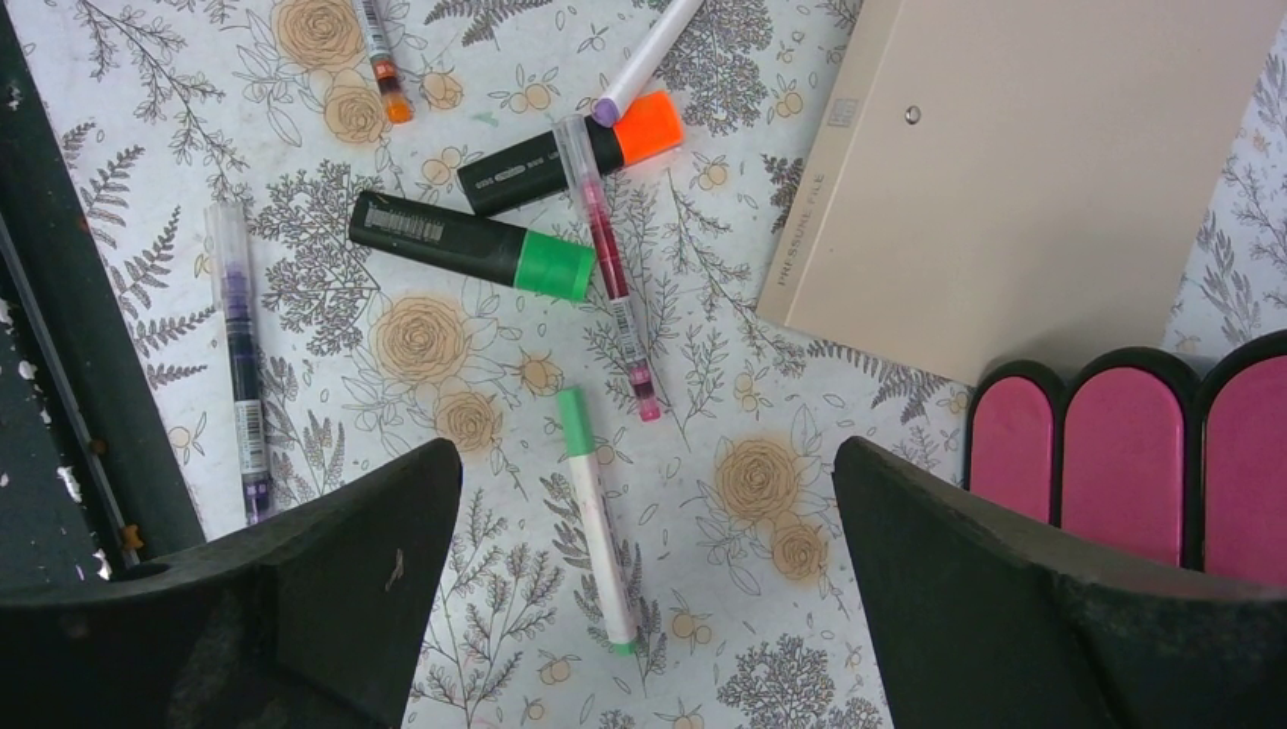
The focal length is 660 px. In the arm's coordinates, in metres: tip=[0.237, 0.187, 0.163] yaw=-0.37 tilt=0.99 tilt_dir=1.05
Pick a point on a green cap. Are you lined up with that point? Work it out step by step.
Green cap: at (556, 261)
Where the gripper would land if it went straight down: (579, 444)
Gap right in the picture ≈ -0.012 m
Gap up in the picture ≈ 0.080 m
Picture right, in the arm's axes = (cos(yaw), sin(yaw)) = (cos(-0.37), sin(-0.37)) = (0.932, -0.362)
Picture up, in the arm's axes = (-sin(yaw), cos(yaw)) = (0.362, 0.932)
Move = gap right × picture right + gap up × picture up = -0.012 × (0.932, -0.362) + 0.080 × (0.362, 0.932) = (0.018, 0.079) m
New position = tip + move = (0.237, 0.187) + (0.018, 0.079) = (0.255, 0.266) m
Distance to move = √(0.018² + 0.079²) = 0.081 m
Lined up (within 0.02 m)? 0.081 ≥ 0.02, so no
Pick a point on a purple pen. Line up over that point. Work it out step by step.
Purple pen: at (225, 219)
Where the gripper would land if it went straight down: (579, 444)
Gap right in the picture ≈ -0.148 m
Gap up in the picture ≈ 0.095 m
Picture right, in the arm's axes = (cos(yaw), sin(yaw)) = (cos(-0.37), sin(-0.37)) = (0.932, -0.362)
Picture up, in the arm's axes = (-sin(yaw), cos(yaw)) = (0.362, 0.932)
Move = gap right × picture right + gap up × picture up = -0.148 × (0.932, -0.362) + 0.095 × (0.362, 0.932) = (-0.104, 0.142) m
New position = tip + move = (0.237, 0.187) + (-0.104, 0.142) = (0.133, 0.329) m
Distance to move = √((-0.104)² + 0.142²) = 0.176 m
Lined up before moving (within 0.02 m)? 0.176 ≥ 0.02, so no
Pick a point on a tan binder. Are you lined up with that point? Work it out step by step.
Tan binder: at (985, 243)
Where the gripper would land if it went straight down: (579, 444)
Gap right in the picture ≈ 0.200 m
Gap up in the picture ≈ 0.098 m
Picture right, in the arm's axes = (cos(yaw), sin(yaw)) = (cos(-0.37), sin(-0.37)) = (0.932, -0.362)
Picture up, in the arm's axes = (-sin(yaw), cos(yaw)) = (0.362, 0.932)
Move = gap right × picture right + gap up × picture up = 0.200 × (0.932, -0.362) + 0.098 × (0.362, 0.932) = (0.222, 0.019) m
New position = tip + move = (0.237, 0.187) + (0.222, 0.019) = (0.459, 0.206) m
Distance to move = √(0.222² + 0.019²) = 0.223 m
Lined up (within 0.02 m)? 0.223 ≥ 0.02, so no
